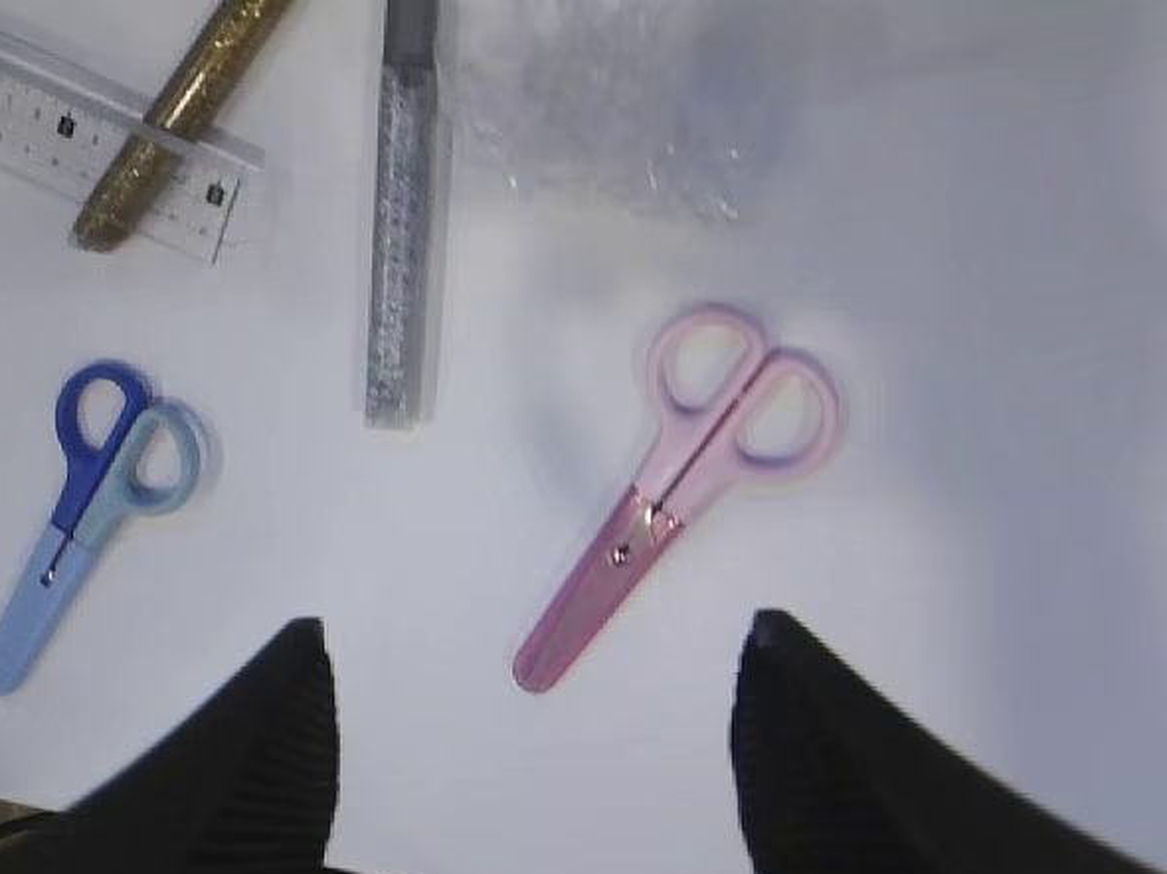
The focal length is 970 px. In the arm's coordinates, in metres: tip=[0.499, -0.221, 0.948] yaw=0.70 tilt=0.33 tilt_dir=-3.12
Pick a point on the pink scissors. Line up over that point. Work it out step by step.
Pink scissors: pixel (677, 489)
Spot straight below the gripper: (660, 412)
Offset right in the image ≈ 0.005 m
Offset up in the image ≈ -0.020 m
Image right, in the arm's axes = (cos(yaw), sin(yaw)) = (cos(0.70), sin(0.70)) = (0.765, 0.644)
Image up, in the arm's axes = (-sin(yaw), cos(yaw)) = (-0.644, 0.765)
Move = offset right · image right + offset up · image up = 0.005 · (0.765, 0.644) + (-0.020) · (-0.644, 0.765) = (0.017, -0.012) m
Target = tip + move = (0.499, -0.221) + (0.017, -0.012) = (0.516, -0.233) m
Length of the move = √(0.017² + (-0.012)²) = 0.021 m
Lined up before moving (within 0.02 m)? 0.021 ≥ 0.02, so no
